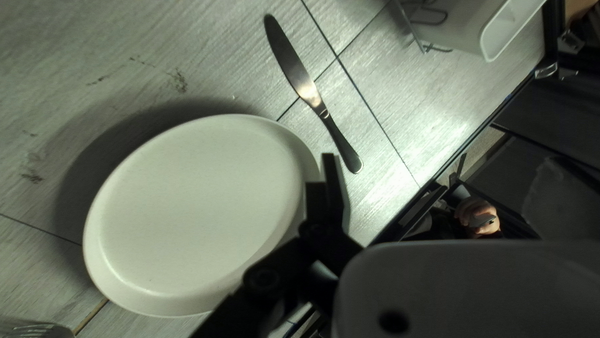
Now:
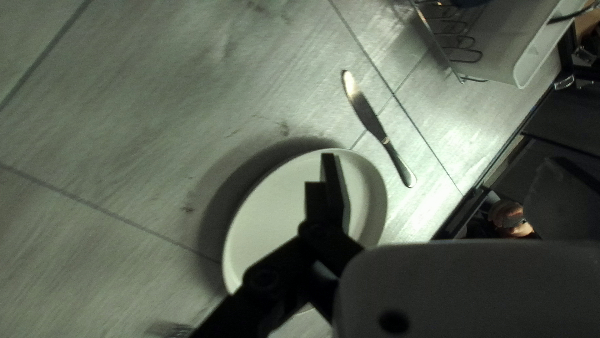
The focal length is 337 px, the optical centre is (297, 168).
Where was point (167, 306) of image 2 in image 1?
[14, 298]
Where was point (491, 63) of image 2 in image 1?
[456, 26]
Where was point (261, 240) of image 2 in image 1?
[151, 224]
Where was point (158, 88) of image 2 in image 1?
out of view
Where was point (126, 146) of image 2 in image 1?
out of view
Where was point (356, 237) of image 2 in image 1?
[285, 226]
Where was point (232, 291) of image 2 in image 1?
[102, 283]
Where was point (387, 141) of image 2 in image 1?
[327, 115]
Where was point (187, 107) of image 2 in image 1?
[17, 32]
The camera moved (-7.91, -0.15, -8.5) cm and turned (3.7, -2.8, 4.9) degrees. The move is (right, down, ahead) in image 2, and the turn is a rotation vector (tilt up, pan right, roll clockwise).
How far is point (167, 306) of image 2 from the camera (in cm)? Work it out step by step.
Match in image 1: (14, 298)
Lens distortion: small
With the camera's turn undone = (14, 298) rotated by (-3.7, 2.8, -4.9) degrees = (46, 341)
Parallax in x = 46 - 167 = -121 px
Pixels from centre = 46 - 297 = -251 px
Depth = (focal length * move right - pixels from centre * move ahead) / parallax = (337 * (-7.91) - (-251) * (-8.5)) / (-121) = (-2665.67 - 2133.5) / (-121) = -4799.17 / (-121) = 39.7 cm
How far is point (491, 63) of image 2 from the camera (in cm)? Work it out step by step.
Match in image 1: (456, 26)
Lens distortion: small
With the camera's turn undone = (456, 26) rotated by (-3.7, 2.8, -4.9) degrees = (460, 34)
Parallax in x = 460 - 491 = -31 px
Pixels from centre = 460 - 297 = 163 px
Depth = (focal length * move right - pixels from centre * move ahead) / parallax = (337 * (-7.91) - 163 * (-8.5)) / (-31) = (-2665.67 - (-1385.5)) / (-31) = -1280.17 / (-31) = 41.3 cm
